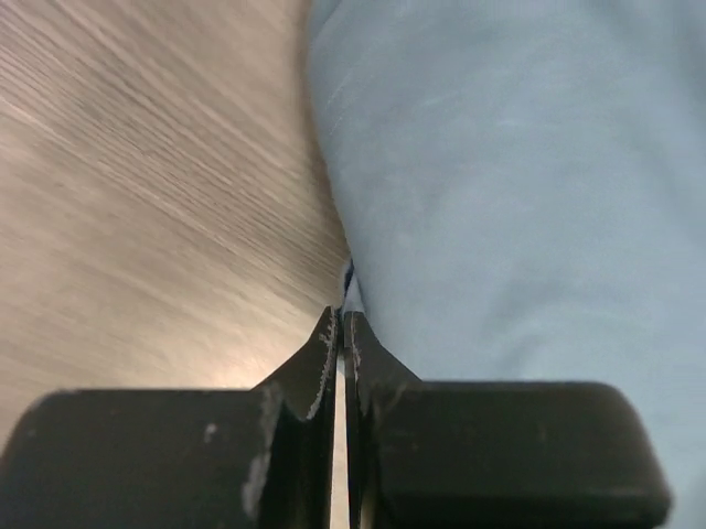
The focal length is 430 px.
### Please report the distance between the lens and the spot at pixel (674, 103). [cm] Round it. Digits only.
22

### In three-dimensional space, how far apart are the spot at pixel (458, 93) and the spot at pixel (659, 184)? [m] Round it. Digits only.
0.14

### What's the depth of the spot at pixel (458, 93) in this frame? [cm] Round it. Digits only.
18

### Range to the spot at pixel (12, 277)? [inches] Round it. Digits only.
6

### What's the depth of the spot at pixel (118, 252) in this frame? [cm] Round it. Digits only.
15

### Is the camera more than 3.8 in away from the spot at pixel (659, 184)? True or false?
true

